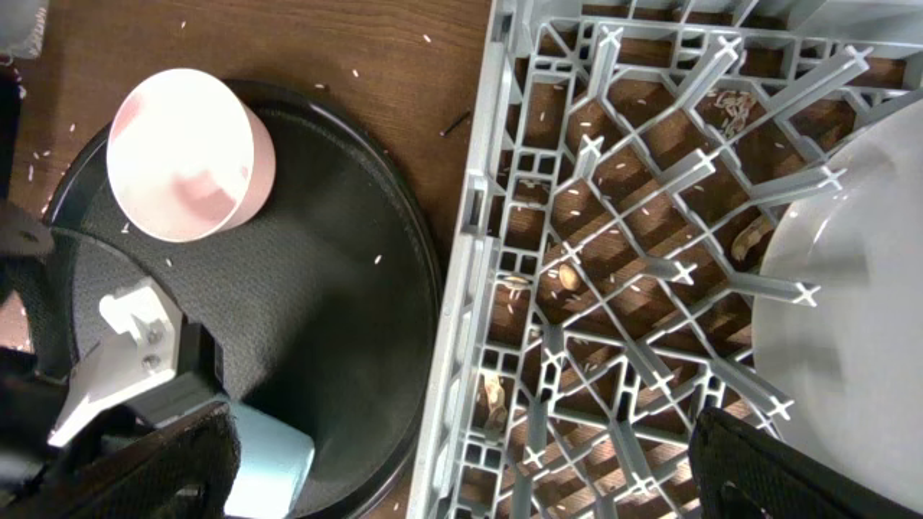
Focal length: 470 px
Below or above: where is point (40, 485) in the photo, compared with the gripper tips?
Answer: Below.
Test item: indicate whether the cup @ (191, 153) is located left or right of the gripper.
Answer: Left.
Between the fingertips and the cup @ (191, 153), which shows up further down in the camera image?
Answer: The fingertips.
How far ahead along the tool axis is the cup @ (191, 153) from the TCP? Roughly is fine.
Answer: 11 inches.
